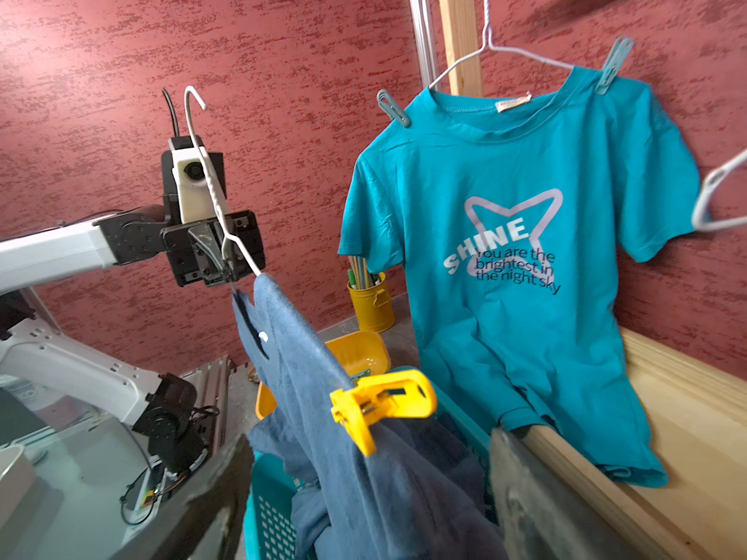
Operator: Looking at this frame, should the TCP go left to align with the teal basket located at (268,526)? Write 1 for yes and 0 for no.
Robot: 1
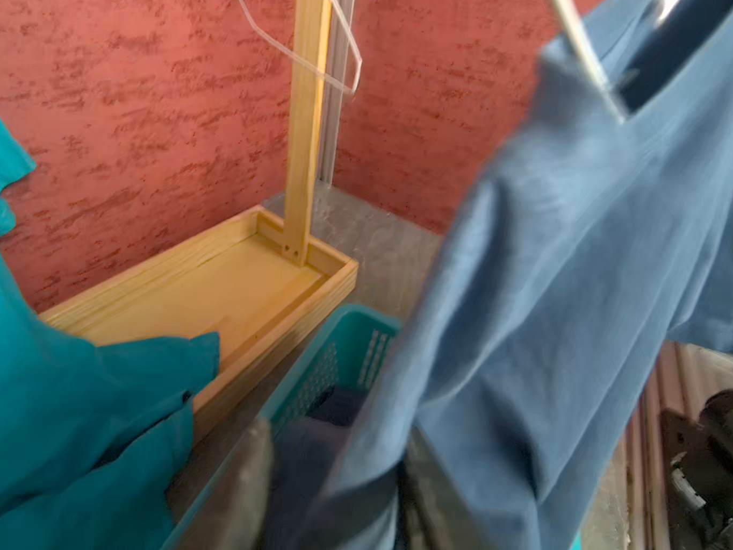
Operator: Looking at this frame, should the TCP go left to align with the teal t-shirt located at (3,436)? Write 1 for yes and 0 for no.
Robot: 1
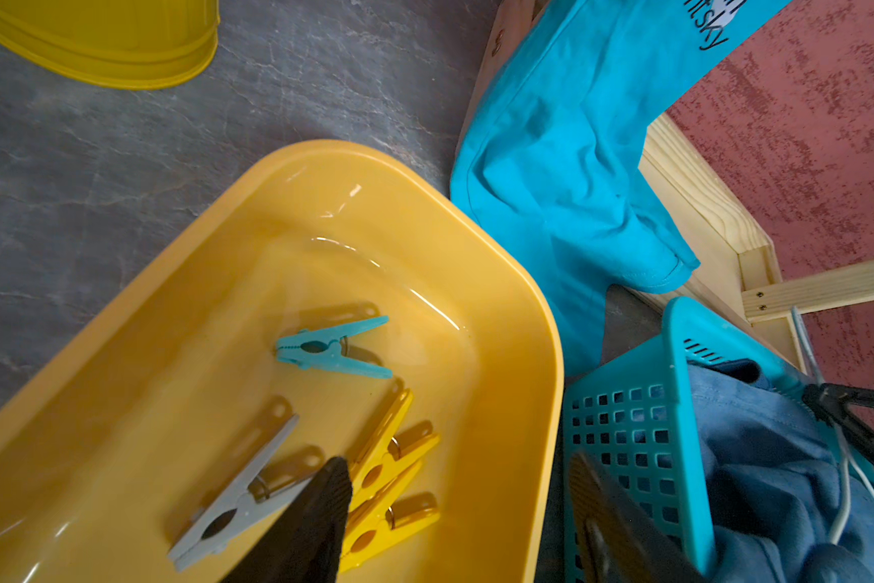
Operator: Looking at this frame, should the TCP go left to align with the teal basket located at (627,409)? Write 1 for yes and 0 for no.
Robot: 0
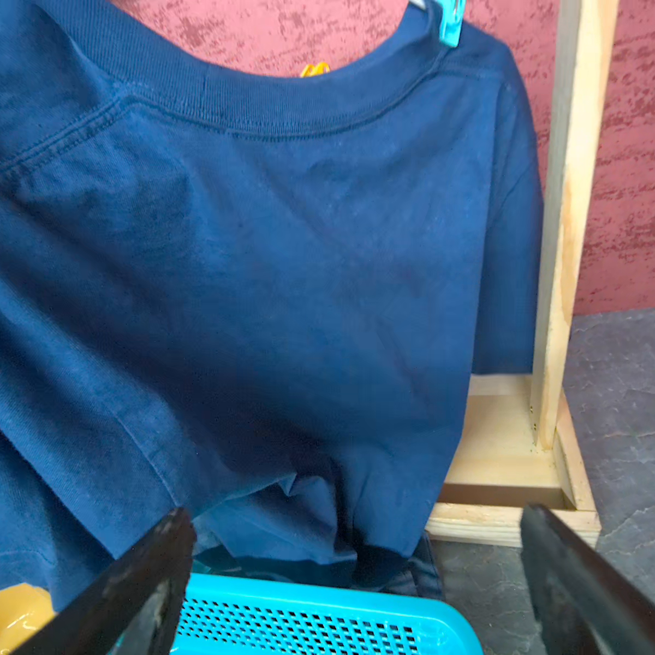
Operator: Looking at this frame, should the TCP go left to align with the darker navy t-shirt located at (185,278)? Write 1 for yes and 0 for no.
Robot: 1
